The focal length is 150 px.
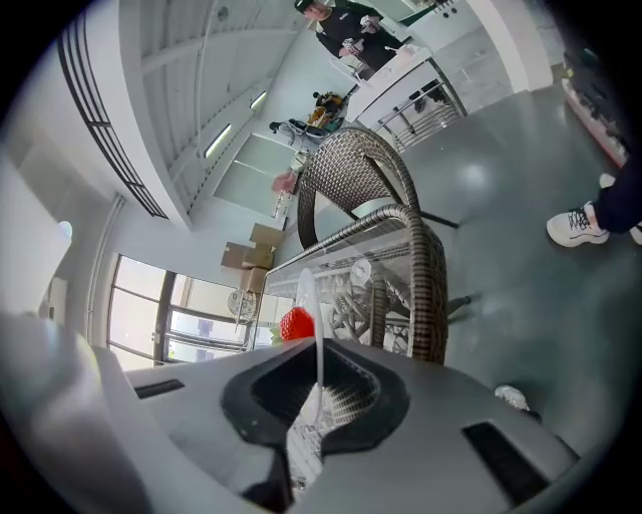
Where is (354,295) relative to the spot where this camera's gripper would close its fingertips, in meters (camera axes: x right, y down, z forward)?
(0.045, -0.013, 0.064)

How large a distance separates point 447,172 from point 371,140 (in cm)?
74.5

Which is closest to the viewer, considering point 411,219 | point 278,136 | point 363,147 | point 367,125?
point 411,219

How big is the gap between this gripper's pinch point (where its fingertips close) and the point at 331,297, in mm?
101

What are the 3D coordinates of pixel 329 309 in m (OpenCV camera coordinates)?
(0.011, 0.066, 0.202)

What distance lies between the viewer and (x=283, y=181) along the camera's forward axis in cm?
439.6

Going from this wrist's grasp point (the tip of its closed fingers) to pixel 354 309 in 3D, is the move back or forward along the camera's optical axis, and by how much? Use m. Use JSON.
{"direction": "forward", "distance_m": 0.058}

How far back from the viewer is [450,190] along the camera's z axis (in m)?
0.606

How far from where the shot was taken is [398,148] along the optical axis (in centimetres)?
105.7

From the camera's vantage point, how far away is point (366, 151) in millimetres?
309

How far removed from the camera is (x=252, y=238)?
12.420 ft

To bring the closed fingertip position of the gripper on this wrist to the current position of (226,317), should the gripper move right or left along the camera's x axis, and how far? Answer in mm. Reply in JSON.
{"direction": "left", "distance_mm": 2343}

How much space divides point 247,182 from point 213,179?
99.6 centimetres

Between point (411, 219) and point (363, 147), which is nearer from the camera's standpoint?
point (411, 219)

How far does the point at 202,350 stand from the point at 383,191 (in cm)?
455.3

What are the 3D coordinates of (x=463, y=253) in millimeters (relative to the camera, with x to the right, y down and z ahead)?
(603, -33, 508)

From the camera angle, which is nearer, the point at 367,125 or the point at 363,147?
the point at 363,147

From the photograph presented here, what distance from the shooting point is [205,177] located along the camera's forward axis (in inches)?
125.66

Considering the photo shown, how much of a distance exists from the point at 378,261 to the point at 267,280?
1.642ft

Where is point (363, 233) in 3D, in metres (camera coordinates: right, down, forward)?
(0.052, -0.034, 0.184)

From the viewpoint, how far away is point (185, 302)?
2.940 meters

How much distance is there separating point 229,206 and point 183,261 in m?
1.862

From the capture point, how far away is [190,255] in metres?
3.008

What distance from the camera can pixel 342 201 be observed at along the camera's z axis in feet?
1.832

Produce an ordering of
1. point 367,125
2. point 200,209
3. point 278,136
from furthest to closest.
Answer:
point 278,136, point 200,209, point 367,125

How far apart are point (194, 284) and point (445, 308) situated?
14.737 ft
